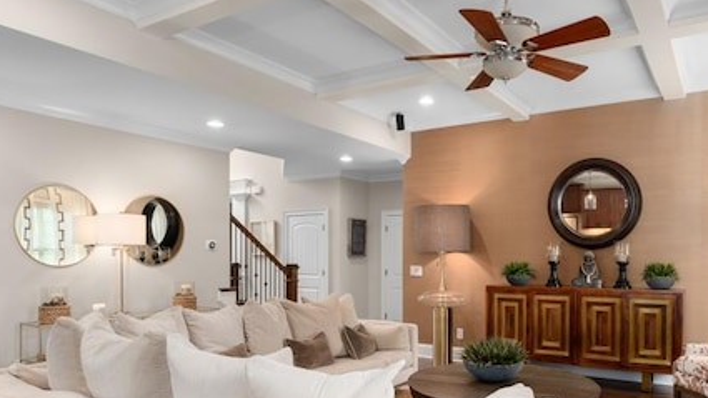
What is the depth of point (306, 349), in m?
3.922
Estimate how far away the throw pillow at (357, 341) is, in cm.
436.3
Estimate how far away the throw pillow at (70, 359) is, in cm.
240.8
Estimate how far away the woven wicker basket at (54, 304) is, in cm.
445.9
